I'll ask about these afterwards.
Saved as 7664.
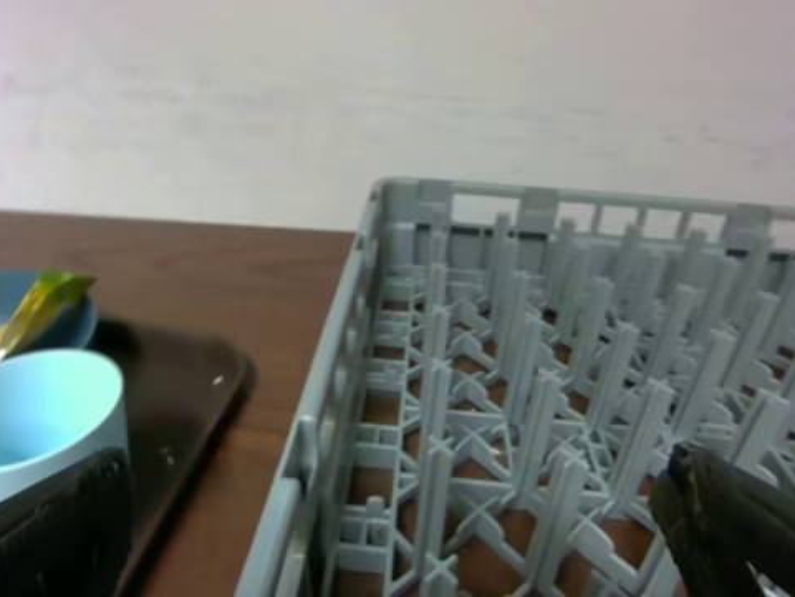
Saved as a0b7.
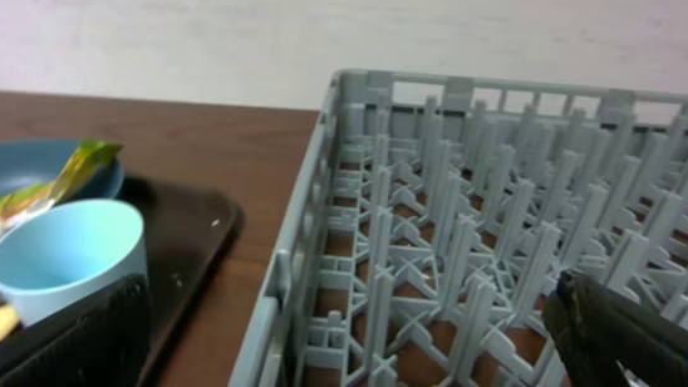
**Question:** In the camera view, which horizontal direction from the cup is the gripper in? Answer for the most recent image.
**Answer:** Right

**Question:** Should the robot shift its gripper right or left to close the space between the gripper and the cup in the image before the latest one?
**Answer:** Left

